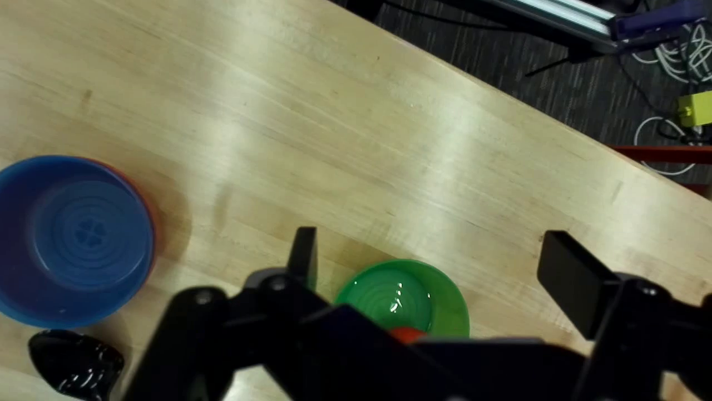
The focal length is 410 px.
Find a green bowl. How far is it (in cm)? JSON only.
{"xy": [448, 296], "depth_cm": 37.1}
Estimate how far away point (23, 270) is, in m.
0.301
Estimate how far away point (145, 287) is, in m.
0.348
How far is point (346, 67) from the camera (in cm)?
35.6
